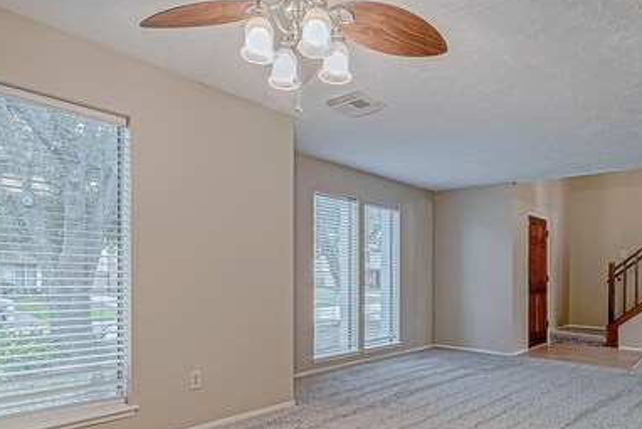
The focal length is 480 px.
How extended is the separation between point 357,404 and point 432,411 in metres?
0.63

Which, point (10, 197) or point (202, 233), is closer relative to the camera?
point (10, 197)

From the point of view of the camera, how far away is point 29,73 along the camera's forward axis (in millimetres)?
2693

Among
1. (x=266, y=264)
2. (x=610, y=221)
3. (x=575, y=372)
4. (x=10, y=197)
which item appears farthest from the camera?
(x=610, y=221)

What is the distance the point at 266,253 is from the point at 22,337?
1.74 m

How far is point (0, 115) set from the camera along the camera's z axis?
2.62 meters

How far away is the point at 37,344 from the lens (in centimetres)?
261

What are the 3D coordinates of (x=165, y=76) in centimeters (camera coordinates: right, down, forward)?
(-101, -88, 327)

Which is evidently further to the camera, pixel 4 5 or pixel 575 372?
pixel 575 372

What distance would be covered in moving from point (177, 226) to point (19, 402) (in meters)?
1.35

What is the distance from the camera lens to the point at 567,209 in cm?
876

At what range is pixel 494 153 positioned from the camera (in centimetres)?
498

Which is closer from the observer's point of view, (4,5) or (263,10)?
(263,10)

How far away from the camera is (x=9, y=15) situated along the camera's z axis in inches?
104

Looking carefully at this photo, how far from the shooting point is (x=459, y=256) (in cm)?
687

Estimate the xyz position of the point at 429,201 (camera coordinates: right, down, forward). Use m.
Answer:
(1.63, -0.17, 7.16)

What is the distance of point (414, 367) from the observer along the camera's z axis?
541 centimetres

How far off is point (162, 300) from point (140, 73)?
1.44 meters

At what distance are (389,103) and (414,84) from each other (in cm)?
38

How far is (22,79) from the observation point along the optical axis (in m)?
2.66

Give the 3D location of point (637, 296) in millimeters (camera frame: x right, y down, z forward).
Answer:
(4972, 1310, 7291)

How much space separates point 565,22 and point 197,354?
2934 millimetres

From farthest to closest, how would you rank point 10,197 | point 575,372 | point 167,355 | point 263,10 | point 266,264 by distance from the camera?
point 575,372, point 266,264, point 167,355, point 10,197, point 263,10
